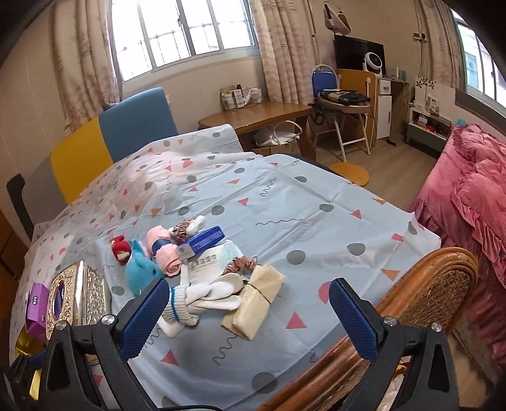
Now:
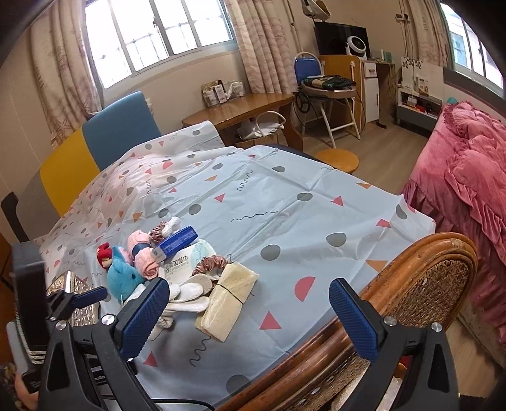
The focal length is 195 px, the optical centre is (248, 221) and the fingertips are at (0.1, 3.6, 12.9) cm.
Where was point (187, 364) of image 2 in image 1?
[210, 362]
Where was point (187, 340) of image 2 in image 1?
[212, 337]
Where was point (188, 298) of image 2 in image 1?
[219, 296]
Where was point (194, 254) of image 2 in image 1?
[223, 253]
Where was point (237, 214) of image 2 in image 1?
[262, 218]
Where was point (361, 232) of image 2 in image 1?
[377, 244]
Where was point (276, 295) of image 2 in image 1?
[302, 296]
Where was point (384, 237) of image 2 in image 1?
[397, 250]
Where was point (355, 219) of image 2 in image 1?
[373, 232]
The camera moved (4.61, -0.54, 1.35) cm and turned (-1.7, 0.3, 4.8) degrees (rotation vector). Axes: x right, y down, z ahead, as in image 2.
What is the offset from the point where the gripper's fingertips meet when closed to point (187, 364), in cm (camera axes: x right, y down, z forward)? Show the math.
Match in image 1: (210, 362)
Lens distortion: too large to triangulate
Estimated depth ≈ 19.7 cm
Right of the camera ≈ -8.1 cm
Down from the camera ≈ 19.1 cm
Offset = (right, down, depth) - fingertips = (-8.1, 19.1, 19.7) - (0.1, 3.6, 12.9) = (-8.2, 15.5, 6.8) cm
Between the fingers? no
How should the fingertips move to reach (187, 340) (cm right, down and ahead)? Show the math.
Match in image 1: (212, 337)
Lens distortion: too large to triangulate
Estimated depth ≈ 22.4 cm
Right of the camera ≈ -8.4 cm
Down from the camera ≈ 16.5 cm
Offset = (right, down, depth) - fingertips = (-8.4, 16.5, 22.4) - (0.1, 3.6, 12.9) = (-8.5, 12.9, 9.5) cm
Between the fingers? no
